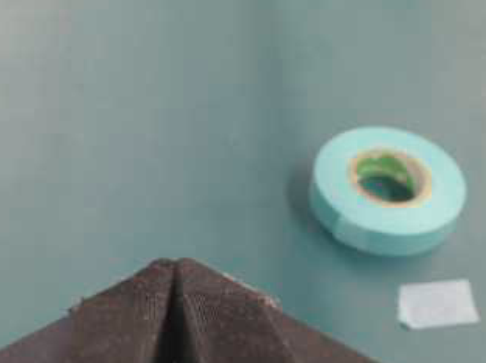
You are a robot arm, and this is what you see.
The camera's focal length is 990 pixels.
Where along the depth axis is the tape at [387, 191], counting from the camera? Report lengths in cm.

36.9 centimeters.

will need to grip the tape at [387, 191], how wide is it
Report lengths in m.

0.055 meters.

